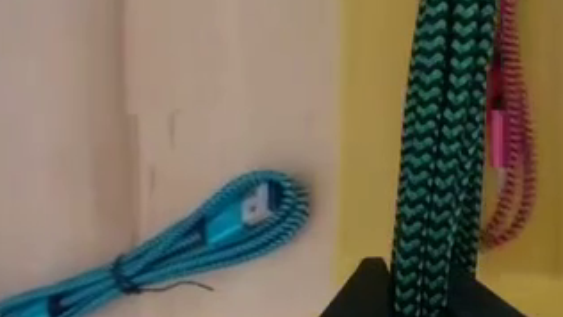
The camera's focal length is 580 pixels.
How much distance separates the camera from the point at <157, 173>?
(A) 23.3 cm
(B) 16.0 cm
(A)
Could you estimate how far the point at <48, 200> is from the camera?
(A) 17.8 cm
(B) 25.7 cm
(B)
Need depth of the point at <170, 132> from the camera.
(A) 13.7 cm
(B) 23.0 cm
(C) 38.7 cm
(B)
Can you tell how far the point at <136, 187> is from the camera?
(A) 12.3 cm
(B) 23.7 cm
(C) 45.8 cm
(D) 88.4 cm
(B)
